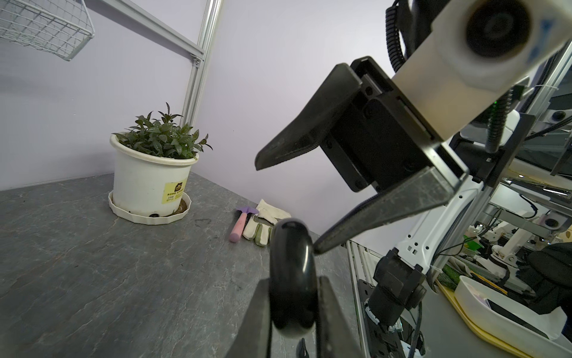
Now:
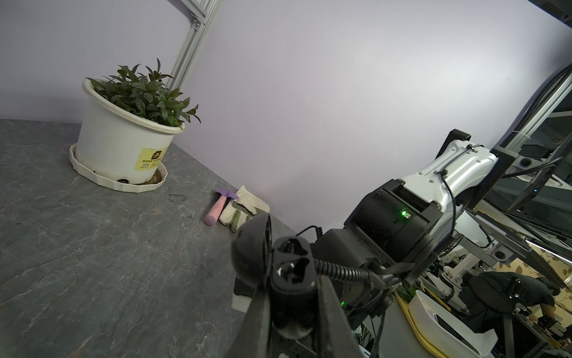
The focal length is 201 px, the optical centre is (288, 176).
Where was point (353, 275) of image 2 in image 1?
moved
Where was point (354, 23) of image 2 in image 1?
[340, 22]
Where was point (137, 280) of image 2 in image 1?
[175, 301]
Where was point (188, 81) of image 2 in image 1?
[197, 115]
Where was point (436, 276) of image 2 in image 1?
[485, 258]
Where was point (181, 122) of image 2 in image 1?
[195, 153]
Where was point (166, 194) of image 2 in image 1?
[192, 221]
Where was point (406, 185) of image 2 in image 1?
moved
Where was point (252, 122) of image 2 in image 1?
[261, 138]
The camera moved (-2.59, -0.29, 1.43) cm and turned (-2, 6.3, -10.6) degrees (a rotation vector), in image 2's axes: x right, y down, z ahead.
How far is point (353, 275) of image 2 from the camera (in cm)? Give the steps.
Match in image 1: it moved, so can't triangulate
Depth by eye ≈ 14.2 cm
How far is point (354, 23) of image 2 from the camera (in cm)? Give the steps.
Match in image 1: (340, 22)
Lens distortion: small, but non-square pixels can throw off triangulation
Depth by eye ≈ 63.1 cm
